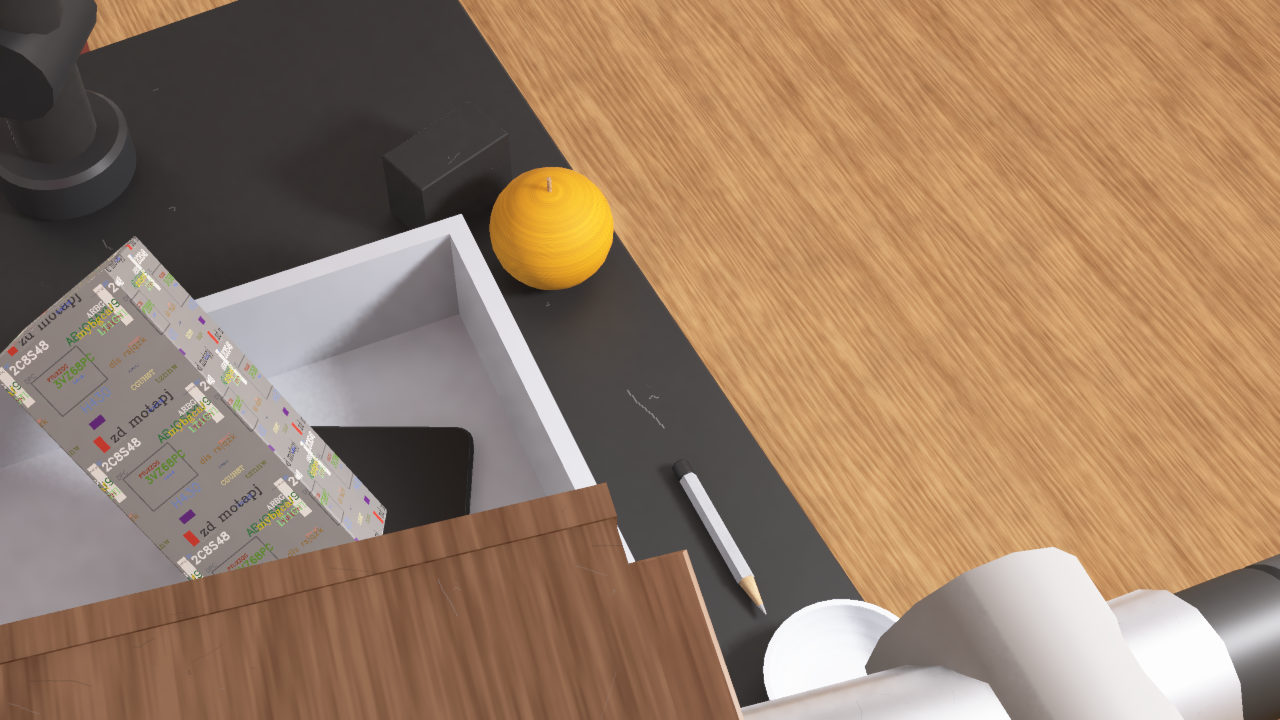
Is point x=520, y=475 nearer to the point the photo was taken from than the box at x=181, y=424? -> no
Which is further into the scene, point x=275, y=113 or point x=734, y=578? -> point x=275, y=113
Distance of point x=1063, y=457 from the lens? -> approx. 217.6 cm
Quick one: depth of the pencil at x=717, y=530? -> approx. 102.9 cm
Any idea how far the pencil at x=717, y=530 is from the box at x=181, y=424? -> approx. 28.9 cm
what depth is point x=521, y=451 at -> approx. 106.6 cm
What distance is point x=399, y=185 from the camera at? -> approx. 113.6 cm
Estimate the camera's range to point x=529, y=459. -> approx. 106.2 cm
